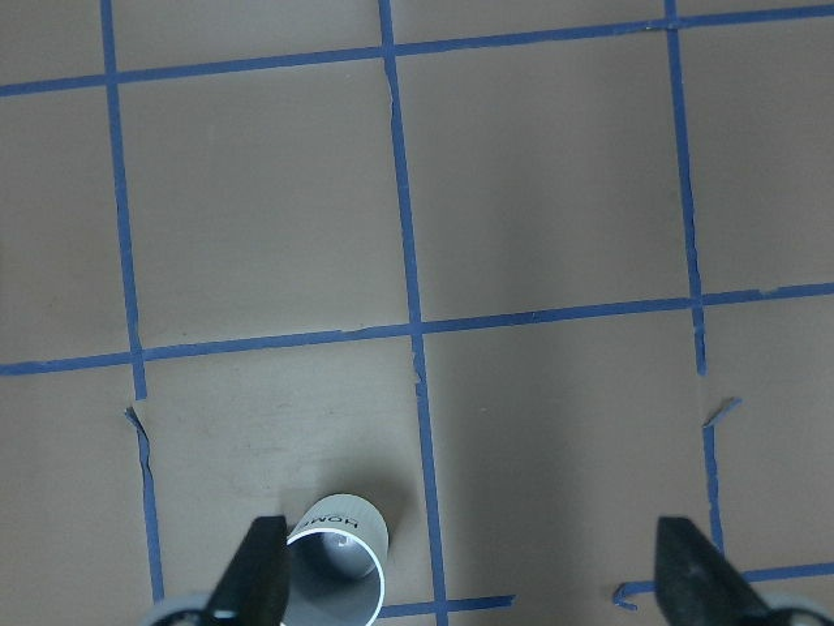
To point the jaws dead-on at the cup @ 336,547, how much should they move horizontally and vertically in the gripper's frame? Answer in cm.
8.6cm to the left, 17.8cm down
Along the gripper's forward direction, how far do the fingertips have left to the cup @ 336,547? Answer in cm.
33.4cm
